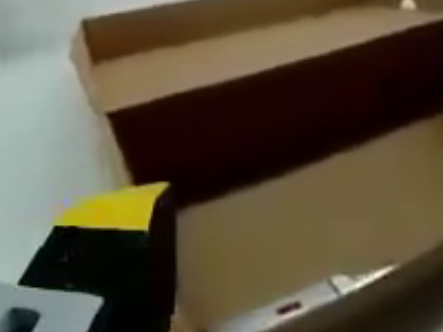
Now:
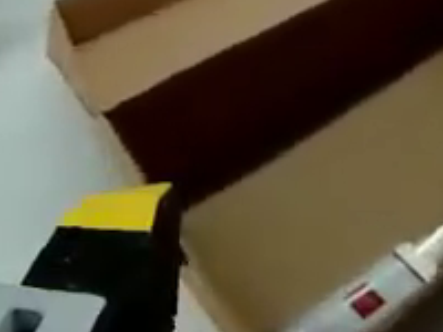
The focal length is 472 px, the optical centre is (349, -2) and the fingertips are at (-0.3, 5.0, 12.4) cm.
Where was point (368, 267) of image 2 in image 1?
[302, 289]
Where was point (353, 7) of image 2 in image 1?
[342, 68]
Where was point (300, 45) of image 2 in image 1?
[291, 92]
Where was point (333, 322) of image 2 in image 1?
[260, 329]
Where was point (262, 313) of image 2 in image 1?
[202, 313]
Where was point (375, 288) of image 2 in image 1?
[300, 307]
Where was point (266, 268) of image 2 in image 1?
[218, 277]
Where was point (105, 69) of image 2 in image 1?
[117, 84]
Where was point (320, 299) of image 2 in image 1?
[254, 309]
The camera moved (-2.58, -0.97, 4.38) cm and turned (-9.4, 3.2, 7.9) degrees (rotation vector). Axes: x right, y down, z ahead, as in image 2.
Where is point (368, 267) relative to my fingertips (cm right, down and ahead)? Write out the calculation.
In image 1: (302, 289)
Lens distortion: too large to triangulate
Depth ≈ 23.3 cm
Right of the camera ≈ 1.1 cm
Down from the camera ≈ 15.1 cm
Offset = (right, down, depth) - fingertips = (1.1, 15.1, 23.3) - (-0.3, 5.0, 12.4) = (1.4, 10.1, 10.9) cm
Is that point where the fingertips would close? no
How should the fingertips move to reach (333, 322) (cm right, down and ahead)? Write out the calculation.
In image 1: (260, 329)
Lens distortion: too large to triangulate
Depth ≈ 18.6 cm
Right of the camera ≈ -0.8 cm
Down from the camera ≈ 15.4 cm
Offset = (right, down, depth) - fingertips = (-0.8, 15.4, 18.6) - (-0.3, 5.0, 12.4) = (-0.5, 10.4, 6.2) cm
Is that point where the fingertips would close? no
